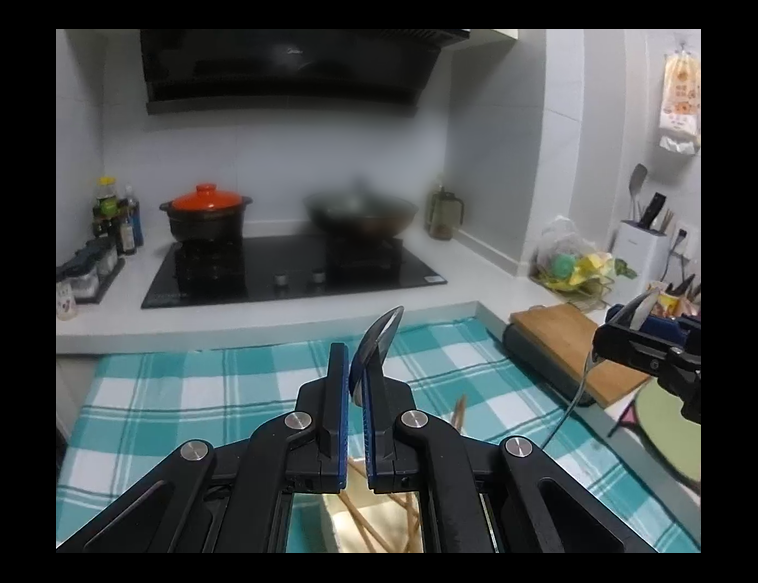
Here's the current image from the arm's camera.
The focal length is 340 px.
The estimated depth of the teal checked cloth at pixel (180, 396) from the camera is 482 millimetres.
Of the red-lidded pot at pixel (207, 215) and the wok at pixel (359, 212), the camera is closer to the red-lidded pot.
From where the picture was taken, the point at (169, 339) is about 559 millimetres away.
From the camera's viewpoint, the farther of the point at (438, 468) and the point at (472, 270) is the point at (472, 270).
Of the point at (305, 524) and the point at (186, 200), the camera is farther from the point at (186, 200).
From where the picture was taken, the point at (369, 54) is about 804 millimetres away.
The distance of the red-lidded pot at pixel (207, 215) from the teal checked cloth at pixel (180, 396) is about 428 millimetres.
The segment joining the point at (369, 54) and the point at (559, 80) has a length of 563 millimetres.
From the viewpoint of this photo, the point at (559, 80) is 722 millimetres away.
